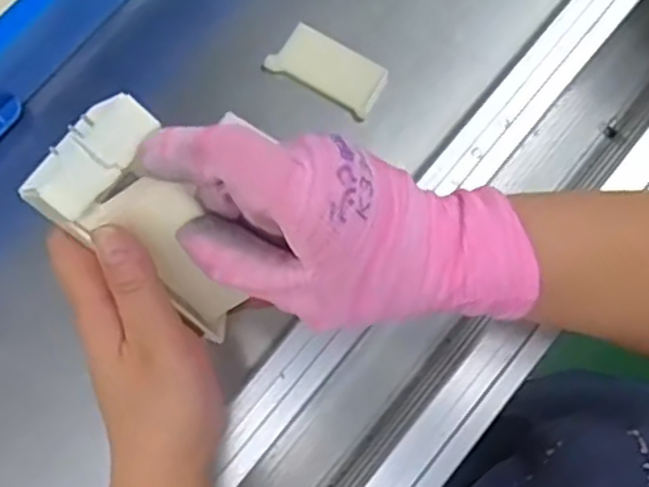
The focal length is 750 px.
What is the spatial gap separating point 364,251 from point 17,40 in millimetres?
323

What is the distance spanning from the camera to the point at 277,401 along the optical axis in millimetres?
366

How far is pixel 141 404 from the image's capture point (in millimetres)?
286

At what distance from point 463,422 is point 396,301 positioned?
10.6 cm

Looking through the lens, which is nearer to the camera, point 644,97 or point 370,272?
point 370,272

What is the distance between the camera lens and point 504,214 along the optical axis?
0.984 ft

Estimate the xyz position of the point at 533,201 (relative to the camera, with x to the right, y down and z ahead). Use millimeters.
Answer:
(92, -19, 327)

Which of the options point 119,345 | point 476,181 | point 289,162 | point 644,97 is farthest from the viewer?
point 644,97

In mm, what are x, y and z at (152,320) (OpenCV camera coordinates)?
(-66, 29, 288)

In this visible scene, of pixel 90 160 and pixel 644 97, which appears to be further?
pixel 644 97

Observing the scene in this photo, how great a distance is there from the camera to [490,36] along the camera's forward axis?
1.748 feet

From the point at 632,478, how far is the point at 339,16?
38.2cm

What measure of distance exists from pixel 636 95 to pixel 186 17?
0.33 meters

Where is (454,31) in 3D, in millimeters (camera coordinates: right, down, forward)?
(92, -151, 529)

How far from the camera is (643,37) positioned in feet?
1.67

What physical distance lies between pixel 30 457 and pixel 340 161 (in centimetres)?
36.6

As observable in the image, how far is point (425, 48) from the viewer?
52.8 cm

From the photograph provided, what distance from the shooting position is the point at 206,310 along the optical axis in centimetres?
33.0

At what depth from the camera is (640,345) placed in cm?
31.9

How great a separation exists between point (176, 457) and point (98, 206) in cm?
10.1

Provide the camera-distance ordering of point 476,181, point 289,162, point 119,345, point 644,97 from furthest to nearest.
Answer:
point 644,97
point 476,181
point 119,345
point 289,162

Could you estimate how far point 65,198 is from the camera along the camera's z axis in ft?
0.88

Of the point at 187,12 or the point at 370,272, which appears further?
the point at 187,12
